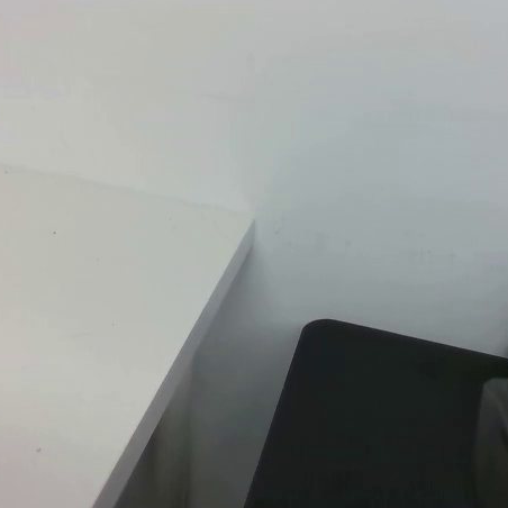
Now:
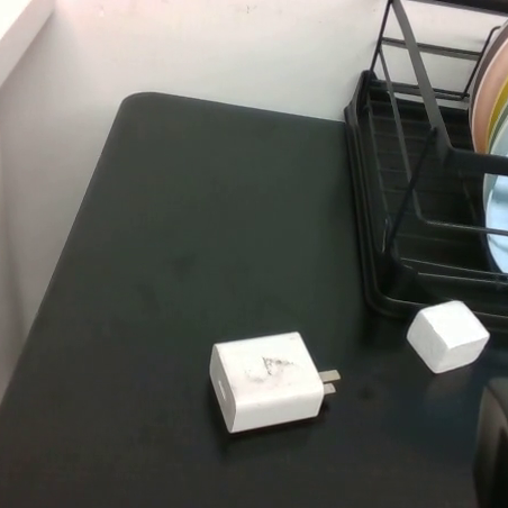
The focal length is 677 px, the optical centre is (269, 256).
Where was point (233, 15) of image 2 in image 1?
[408, 257]
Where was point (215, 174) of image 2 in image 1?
[386, 415]
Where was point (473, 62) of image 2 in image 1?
out of view
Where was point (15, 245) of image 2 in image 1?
[189, 433]
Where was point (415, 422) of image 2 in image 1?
out of view
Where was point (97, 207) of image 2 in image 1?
[279, 446]
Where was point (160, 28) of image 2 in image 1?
[341, 264]
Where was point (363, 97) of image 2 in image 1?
out of view
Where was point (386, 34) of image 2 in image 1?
out of view
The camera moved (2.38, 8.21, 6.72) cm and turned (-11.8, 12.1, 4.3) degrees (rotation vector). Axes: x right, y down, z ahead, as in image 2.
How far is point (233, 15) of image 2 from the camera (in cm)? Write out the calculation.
Match in image 1: (408, 257)
Lens distortion: small
With the camera's turn undone = (408, 257) rotated by (11.8, -12.1, -4.3) degrees = (259, 111)
Disparity in y = 111 - 15 = 96 px
Pixels from centre = 111 - 256 = -145 px
Depth = (focal length * move down - pixels from centre * move ahead) / disparity = (677 * 8.21 - (-145) * 6.72) / 96 = (5558.17 - (-974.4)) / 96 = 6532.57 / 96 = 68.0 cm
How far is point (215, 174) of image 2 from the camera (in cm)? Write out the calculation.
Match in image 1: (386, 415)
Lens distortion: small
With the camera's turn undone = (386, 415) rotated by (11.8, -12.1, -4.3) degrees = (246, 268)
Disparity in y = 268 - 174 = 94 px
Pixels from centre = 268 - 256 = 12 px
Depth = (focal length * move down - pixels from centre * move ahead) / disparity = (677 * 8.21 - 12 * 6.72) / 94 = (5558.17 - 80.64) / 94 = 5477.53 / 94 = 58.3 cm
